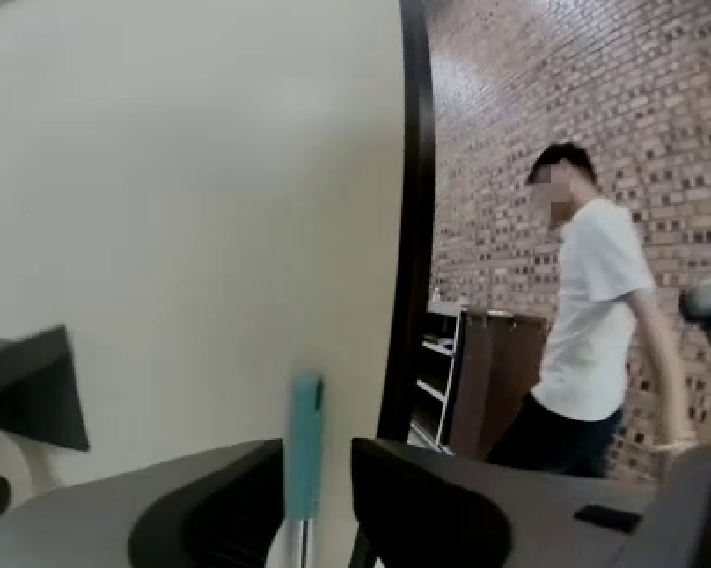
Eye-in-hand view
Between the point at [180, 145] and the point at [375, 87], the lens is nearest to the point at [180, 145].
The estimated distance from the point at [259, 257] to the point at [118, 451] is seventeen centimetres.
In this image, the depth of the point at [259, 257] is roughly fifteen centimetres.
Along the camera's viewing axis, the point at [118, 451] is twelve centimetres out.
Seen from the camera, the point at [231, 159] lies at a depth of fifteen centimetres.
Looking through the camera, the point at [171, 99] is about thirteen centimetres away.
